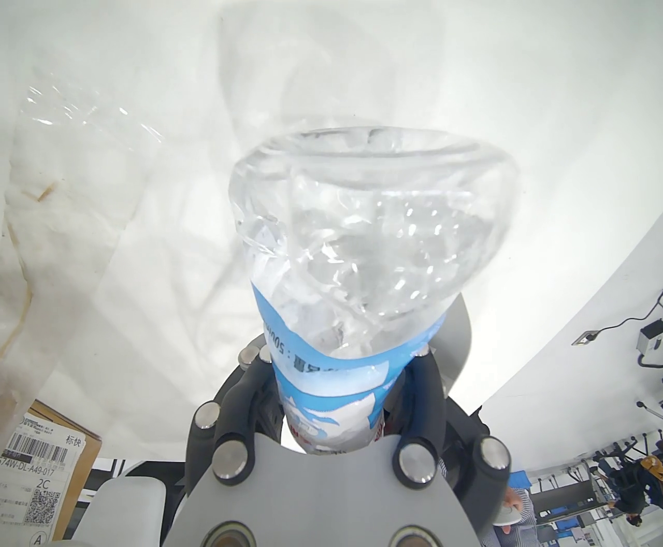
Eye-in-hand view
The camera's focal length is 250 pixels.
* **camera range to the point at 480,336:** 176 mm
* **camera range to the point at 522,224:** 117 mm
* **camera range to the point at 367,59:** 74 mm
* **camera range to the point at 74,313:** 137 mm
